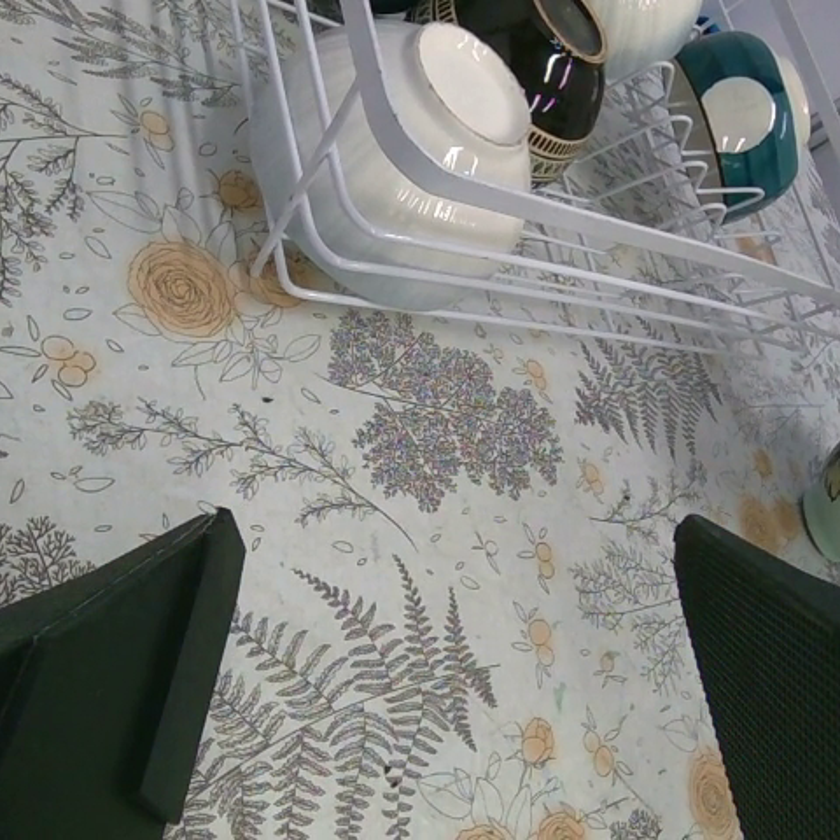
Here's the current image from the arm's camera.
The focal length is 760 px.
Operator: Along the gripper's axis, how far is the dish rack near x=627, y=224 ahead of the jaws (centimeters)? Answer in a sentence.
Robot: Only counting the approach direction, the dish rack near x=627, y=224 is forward of the fingertip plane by 13.8 centimeters.
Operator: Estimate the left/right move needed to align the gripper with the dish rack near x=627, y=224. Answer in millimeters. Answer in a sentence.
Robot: Lining my fingers up with the dish rack near x=627, y=224 takes a sideways move of 59 millimeters right.
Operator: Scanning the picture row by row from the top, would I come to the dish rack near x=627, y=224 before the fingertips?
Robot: Yes.
